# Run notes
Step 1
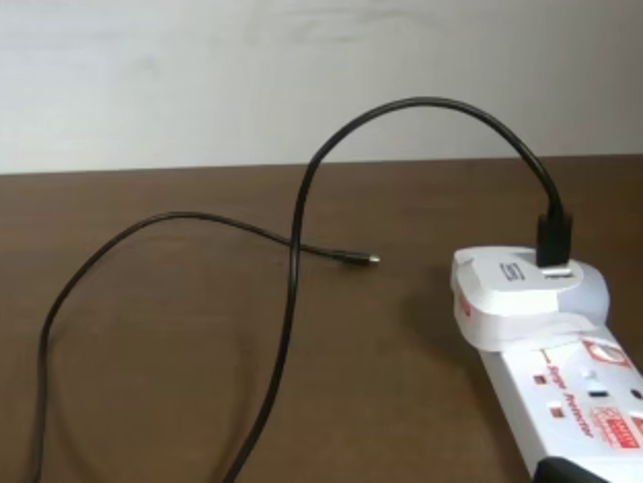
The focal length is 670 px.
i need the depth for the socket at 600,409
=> 32.4 centimetres
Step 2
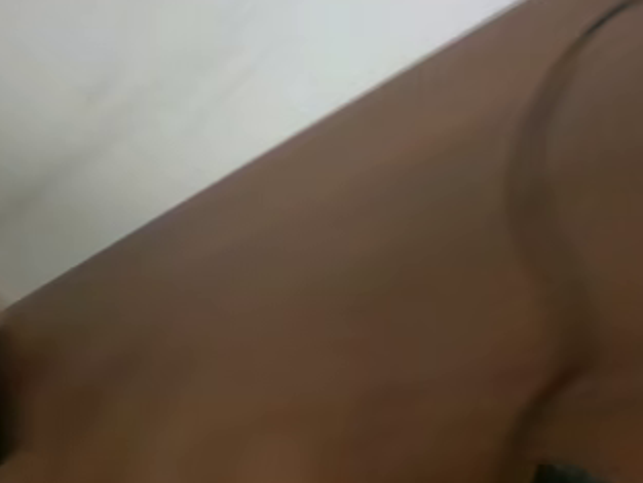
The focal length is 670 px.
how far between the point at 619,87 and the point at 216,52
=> 38.0 centimetres
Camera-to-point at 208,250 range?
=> 64.9 centimetres
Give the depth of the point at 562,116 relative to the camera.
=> 43.3 centimetres
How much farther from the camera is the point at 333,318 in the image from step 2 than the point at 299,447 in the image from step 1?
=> 10.5 centimetres
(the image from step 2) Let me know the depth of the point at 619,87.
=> 41.6 centimetres
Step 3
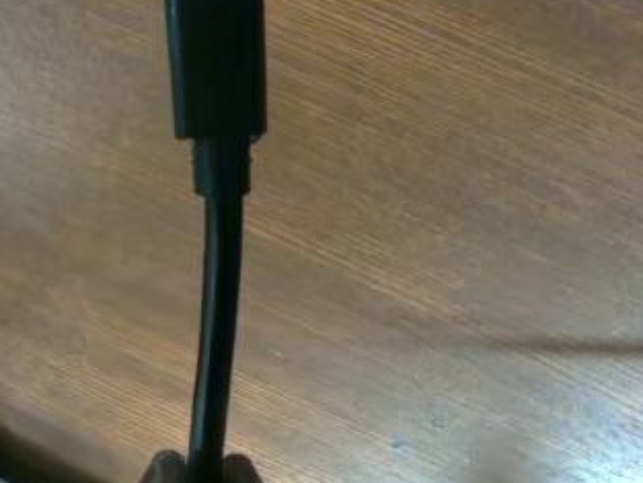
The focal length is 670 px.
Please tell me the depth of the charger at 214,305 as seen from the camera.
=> 9.1 centimetres
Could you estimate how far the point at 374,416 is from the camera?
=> 30.4 centimetres
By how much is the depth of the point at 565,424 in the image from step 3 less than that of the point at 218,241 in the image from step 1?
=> 19.8 centimetres
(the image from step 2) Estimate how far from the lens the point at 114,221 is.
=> 85.6 centimetres
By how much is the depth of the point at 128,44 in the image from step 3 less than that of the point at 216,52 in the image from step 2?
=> 38.2 centimetres
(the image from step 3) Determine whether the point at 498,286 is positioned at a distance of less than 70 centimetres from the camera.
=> Yep
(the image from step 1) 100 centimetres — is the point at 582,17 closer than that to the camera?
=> Yep
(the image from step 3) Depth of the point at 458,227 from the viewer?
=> 28.8 centimetres
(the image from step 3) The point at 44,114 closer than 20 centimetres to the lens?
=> Nope
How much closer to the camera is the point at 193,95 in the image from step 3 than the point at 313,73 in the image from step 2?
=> 57.7 centimetres
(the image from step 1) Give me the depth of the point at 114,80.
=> 57.2 centimetres
